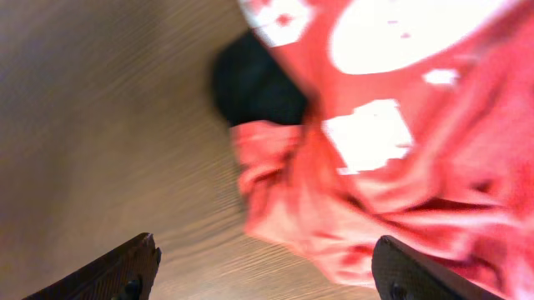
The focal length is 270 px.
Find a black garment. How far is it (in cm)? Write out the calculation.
Position in the image: (256, 94)
Edges: (225, 116), (281, 70)
Size in the image = √((281 − 225)² + (116 − 70)²) = 72 px
True size ≈ 5.9 cm
Depth = focal length × true size / size in the image = 270 × 5.9 / 72 = 22.1 cm
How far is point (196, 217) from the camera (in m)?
0.248
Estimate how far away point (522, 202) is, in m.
0.164
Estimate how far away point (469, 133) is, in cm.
16.2
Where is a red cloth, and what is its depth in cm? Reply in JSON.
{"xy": [445, 198], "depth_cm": 17.8}
